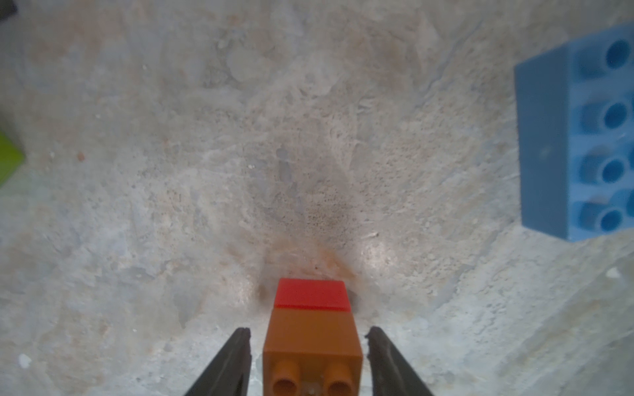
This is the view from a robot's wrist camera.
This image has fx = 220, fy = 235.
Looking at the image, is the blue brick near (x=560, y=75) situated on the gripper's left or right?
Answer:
Right
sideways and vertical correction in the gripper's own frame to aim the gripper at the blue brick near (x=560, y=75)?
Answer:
3.3 inches right / 3.6 inches up
